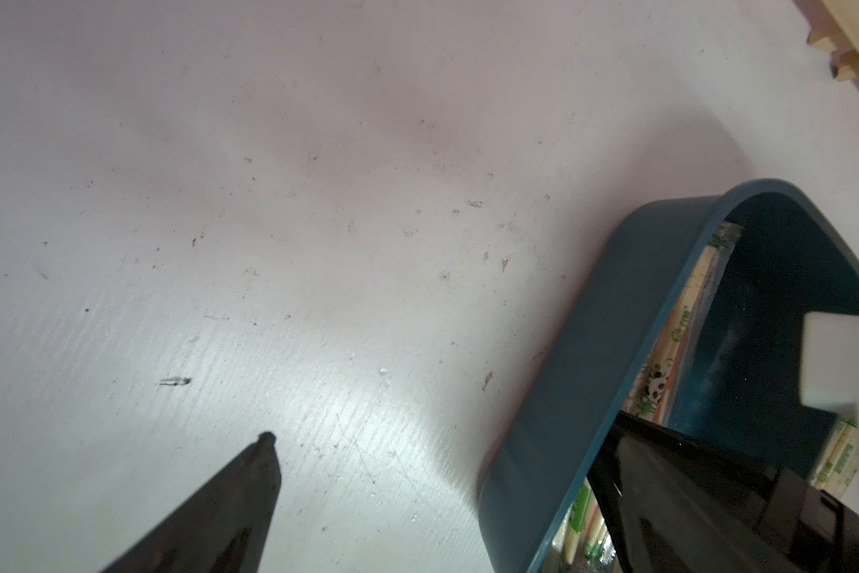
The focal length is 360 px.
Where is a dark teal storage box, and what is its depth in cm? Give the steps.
Position in the image: (794, 271)
Edge pixels: (558, 339), (808, 471)
Size in the image = √((808 − 558)² + (471 − 339)²) = 283 px
Real size ≈ 17.0 cm
Depth = focal length × real size ÷ size in the image = 360 × 17.0 ÷ 283 = 21.6 cm
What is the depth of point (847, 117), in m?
0.265
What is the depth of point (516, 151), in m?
0.187
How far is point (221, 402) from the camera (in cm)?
16.1
